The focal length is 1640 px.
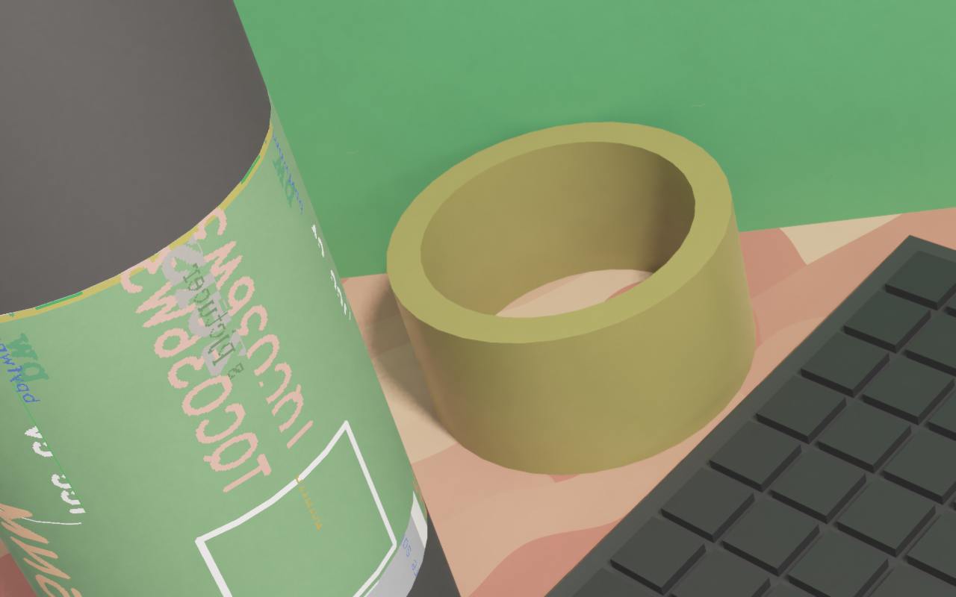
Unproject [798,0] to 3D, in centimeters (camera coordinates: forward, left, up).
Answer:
(44.6, -8.7, 8.1)

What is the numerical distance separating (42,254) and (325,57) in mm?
213

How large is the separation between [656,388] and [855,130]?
106mm

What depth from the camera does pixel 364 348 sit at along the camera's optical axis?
1.157ft

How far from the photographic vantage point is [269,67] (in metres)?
0.481

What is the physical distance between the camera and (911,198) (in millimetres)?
484

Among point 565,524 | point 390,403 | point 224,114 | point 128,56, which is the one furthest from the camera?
point 390,403

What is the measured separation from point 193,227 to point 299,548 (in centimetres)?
7.9

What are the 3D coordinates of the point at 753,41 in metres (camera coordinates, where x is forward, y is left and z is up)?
(0.456, -0.077, 0.072)

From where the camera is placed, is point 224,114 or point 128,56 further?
point 224,114

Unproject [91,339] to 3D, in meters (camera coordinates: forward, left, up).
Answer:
(0.288, 0.068, -0.007)

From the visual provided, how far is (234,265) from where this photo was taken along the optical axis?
298mm

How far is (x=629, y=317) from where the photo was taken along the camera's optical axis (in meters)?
0.408

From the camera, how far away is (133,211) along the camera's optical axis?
0.915ft

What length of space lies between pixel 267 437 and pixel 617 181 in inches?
7.47

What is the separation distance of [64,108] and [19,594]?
0.755ft

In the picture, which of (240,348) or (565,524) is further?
(565,524)

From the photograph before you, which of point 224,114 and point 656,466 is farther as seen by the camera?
point 656,466

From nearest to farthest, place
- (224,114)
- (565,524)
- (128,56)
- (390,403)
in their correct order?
(128,56)
(224,114)
(565,524)
(390,403)

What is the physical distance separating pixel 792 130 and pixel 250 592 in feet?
0.737

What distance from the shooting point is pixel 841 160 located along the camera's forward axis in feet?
1.571

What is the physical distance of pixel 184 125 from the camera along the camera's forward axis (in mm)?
281

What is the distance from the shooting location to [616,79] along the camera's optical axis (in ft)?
1.541
